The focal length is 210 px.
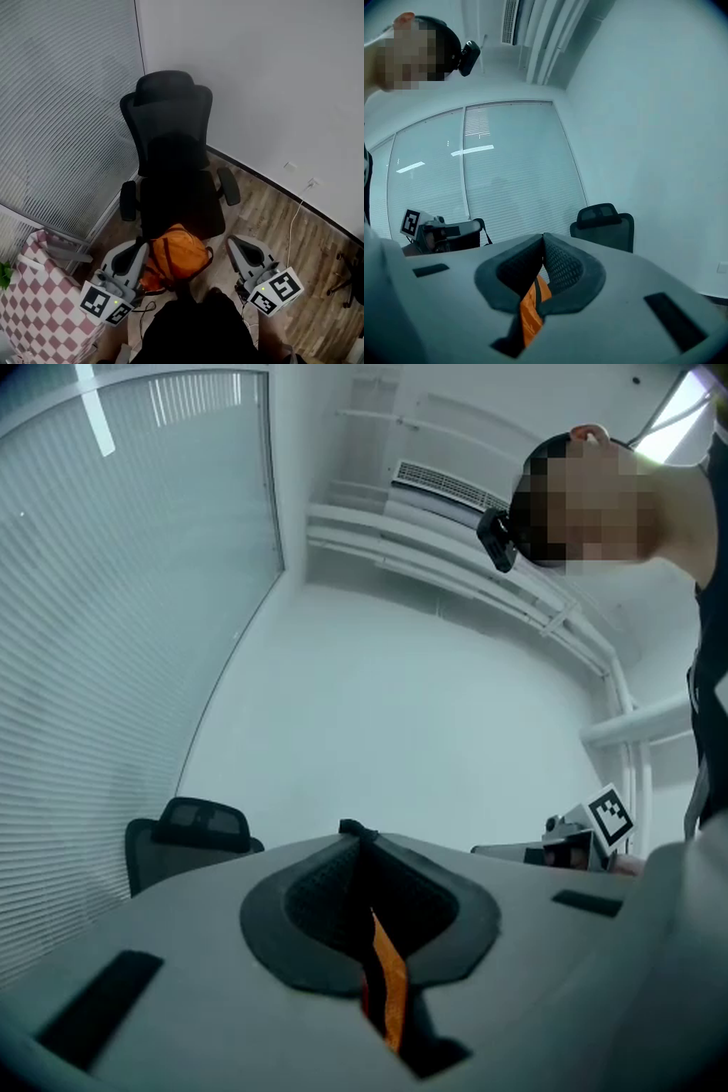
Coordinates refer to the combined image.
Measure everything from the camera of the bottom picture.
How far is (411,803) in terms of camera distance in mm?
1133

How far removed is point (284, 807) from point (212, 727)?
53.1 cm

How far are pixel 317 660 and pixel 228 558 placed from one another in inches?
29.50

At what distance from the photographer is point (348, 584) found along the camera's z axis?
1545 mm

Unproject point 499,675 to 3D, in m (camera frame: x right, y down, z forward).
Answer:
(1.079, -0.423, 1.519)

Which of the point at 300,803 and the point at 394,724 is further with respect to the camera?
the point at 394,724

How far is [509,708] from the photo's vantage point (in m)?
1.44

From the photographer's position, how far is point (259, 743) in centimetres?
109.0

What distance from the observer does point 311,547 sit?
132.3 centimetres

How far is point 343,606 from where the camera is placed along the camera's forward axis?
1465 millimetres

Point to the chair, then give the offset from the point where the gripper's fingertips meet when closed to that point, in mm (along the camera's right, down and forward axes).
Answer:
[187,840], offset (-622, 344, 459)

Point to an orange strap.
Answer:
(390, 997)

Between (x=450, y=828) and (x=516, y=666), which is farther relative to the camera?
(x=516, y=666)

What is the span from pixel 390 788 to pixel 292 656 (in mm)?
993

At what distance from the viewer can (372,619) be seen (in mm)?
1468

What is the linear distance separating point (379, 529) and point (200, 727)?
1.62m

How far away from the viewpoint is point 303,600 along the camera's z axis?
4.689ft

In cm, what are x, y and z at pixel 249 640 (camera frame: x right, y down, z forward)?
(-61.5, -47.2, 102.5)

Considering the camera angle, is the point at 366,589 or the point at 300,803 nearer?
the point at 300,803
